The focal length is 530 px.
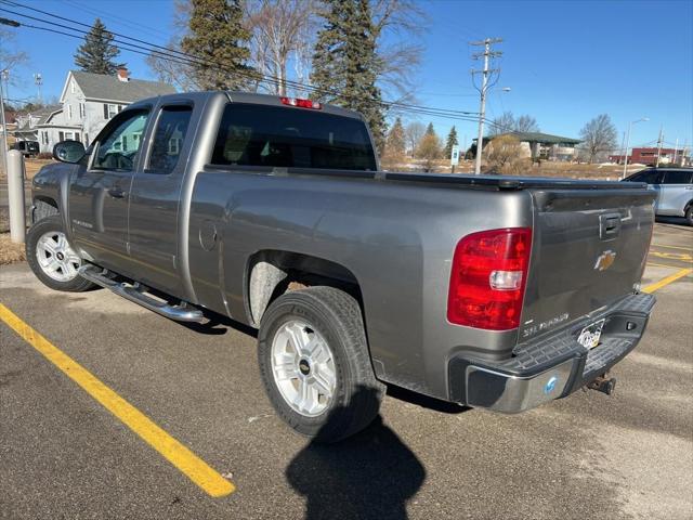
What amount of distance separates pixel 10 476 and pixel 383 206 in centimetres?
225

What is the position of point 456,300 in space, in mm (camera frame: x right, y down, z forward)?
(477, 176, 2285)

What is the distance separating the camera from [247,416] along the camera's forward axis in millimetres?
3264

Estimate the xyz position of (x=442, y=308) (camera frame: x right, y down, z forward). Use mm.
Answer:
(421, 212, 2314)

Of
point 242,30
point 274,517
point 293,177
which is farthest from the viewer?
point 242,30

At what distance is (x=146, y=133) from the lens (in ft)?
13.6

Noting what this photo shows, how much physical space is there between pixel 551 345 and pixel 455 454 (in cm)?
89

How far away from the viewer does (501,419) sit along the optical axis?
3424 millimetres

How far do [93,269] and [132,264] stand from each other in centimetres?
117

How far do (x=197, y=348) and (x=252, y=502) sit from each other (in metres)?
2.03

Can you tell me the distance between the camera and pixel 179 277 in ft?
12.2

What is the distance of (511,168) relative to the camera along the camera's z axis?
170ft

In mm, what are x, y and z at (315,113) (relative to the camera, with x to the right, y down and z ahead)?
(-257, -1220, 4379)

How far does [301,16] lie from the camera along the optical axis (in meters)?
35.8

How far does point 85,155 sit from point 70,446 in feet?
10.1

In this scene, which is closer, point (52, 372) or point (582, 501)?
point (582, 501)

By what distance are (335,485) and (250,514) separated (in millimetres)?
447

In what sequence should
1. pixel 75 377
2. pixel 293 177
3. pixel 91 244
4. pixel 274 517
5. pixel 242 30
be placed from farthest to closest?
pixel 242 30, pixel 91 244, pixel 75 377, pixel 293 177, pixel 274 517

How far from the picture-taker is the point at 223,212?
3.24 metres

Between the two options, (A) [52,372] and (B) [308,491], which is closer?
(B) [308,491]

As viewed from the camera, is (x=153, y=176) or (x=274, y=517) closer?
(x=274, y=517)

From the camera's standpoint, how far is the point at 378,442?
3066 millimetres

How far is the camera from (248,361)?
411 centimetres
